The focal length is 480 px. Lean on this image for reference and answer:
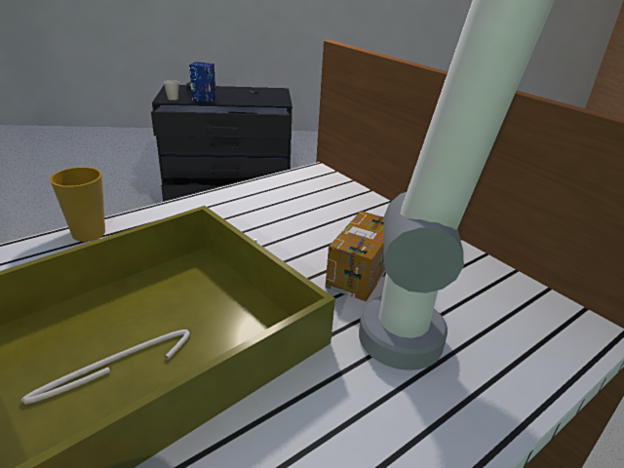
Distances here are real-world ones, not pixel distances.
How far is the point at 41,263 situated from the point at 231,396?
1.019 ft

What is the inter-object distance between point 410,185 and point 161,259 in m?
0.421

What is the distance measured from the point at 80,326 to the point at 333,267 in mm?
349

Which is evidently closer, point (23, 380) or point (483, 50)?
point (483, 50)

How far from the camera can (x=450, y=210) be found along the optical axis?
492mm

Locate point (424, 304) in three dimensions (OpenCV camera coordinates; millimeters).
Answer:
(133, 84, 562)

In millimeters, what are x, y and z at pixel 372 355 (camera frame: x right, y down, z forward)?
(76, 152, 595)

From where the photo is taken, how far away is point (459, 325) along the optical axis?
66.4cm

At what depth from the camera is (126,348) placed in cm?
58.9

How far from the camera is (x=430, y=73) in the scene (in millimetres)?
813

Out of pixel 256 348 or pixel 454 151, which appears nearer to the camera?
pixel 454 151

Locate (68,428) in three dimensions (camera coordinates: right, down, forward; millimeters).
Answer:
(-251, 201, 491)

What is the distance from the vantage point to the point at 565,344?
0.641 m

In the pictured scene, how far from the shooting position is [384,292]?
0.587 metres

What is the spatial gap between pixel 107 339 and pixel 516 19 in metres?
0.568

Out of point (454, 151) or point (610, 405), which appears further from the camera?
point (610, 405)

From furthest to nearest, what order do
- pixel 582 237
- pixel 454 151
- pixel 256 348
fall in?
pixel 582 237 → pixel 256 348 → pixel 454 151

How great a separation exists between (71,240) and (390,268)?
55.8cm

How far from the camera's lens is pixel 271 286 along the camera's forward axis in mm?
669

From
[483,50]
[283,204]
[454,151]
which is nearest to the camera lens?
[483,50]

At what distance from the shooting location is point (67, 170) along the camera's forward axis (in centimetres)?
78.0

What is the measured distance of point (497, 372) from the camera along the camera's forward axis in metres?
0.592

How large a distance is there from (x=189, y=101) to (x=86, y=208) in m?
1.527
